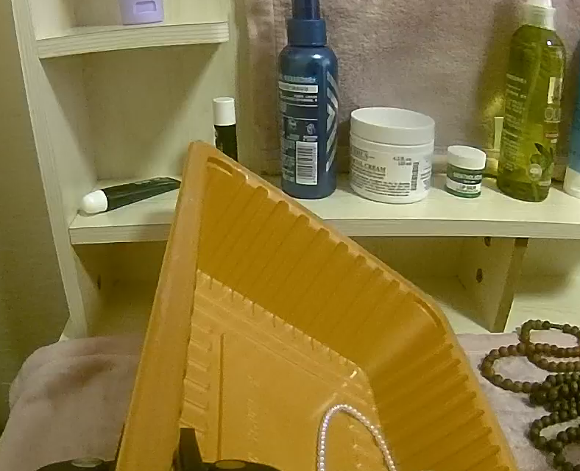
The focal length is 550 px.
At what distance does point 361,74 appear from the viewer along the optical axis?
40.6 centimetres

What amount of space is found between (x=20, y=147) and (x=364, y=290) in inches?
11.83

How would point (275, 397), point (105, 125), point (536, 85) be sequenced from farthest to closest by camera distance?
point (105, 125) > point (536, 85) > point (275, 397)

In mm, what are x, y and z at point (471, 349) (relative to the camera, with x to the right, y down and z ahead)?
(143, 82, 399)

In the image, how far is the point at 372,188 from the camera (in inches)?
15.57

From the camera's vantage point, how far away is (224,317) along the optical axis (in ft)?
0.994

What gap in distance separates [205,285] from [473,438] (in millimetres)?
179

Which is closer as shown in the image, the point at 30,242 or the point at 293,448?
the point at 293,448

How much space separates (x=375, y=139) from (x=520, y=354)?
0.645 ft

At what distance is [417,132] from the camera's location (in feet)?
1.236

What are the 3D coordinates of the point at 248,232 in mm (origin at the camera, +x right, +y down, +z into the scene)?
(-25, -2, 327)

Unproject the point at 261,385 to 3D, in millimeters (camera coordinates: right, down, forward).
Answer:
(-14, 78, 276)

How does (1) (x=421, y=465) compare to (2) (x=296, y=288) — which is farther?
(2) (x=296, y=288)

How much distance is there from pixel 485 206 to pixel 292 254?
16.7 cm

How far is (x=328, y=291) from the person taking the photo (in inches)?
13.97

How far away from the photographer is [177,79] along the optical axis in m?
0.410

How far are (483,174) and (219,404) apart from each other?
0.285m

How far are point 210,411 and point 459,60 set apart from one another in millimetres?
333

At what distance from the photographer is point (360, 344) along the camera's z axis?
0.371 meters

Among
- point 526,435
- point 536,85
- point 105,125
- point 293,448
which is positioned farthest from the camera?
point 105,125

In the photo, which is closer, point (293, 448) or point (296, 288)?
point (293, 448)

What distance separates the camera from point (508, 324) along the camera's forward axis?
0.441 meters

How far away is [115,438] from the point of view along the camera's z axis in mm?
301
